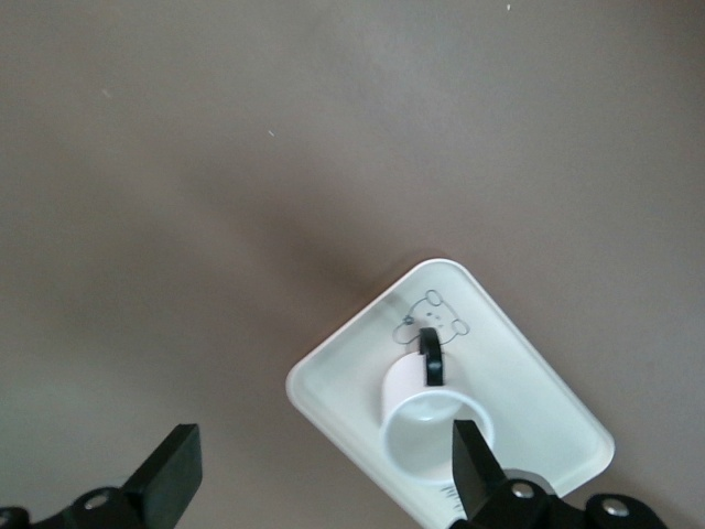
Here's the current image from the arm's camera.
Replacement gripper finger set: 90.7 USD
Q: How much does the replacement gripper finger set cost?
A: 90.7 USD
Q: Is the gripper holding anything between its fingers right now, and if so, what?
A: It doesn't appear to be
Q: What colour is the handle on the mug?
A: The mug's handle is black.
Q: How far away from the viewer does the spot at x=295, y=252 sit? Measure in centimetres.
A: ~40.4 centimeters
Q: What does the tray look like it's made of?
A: Probably smooth plastic
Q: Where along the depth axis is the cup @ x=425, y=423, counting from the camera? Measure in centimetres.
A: ~44.5 centimeters
